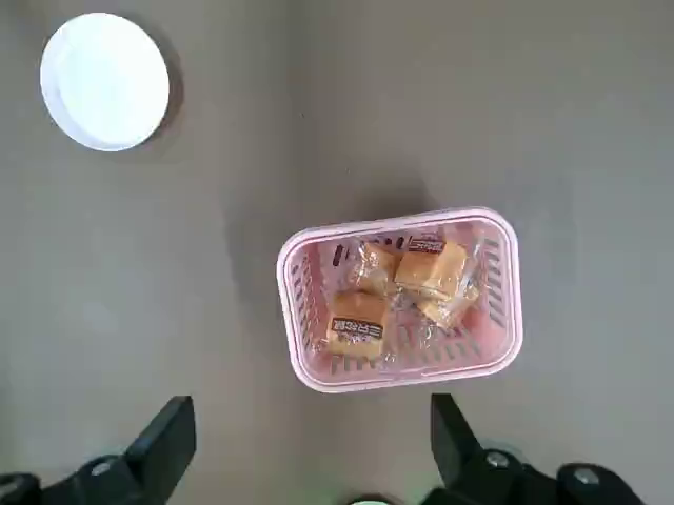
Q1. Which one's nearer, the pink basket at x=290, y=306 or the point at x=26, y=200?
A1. The pink basket at x=290, y=306.

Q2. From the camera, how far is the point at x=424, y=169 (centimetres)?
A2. 59.2 cm.

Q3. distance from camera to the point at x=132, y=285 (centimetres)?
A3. 63.6 cm.

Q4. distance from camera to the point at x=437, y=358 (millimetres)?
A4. 484 mm.

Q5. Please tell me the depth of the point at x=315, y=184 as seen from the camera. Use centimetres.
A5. 60.1 cm.

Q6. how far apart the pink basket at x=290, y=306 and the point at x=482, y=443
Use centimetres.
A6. 42.8 cm.

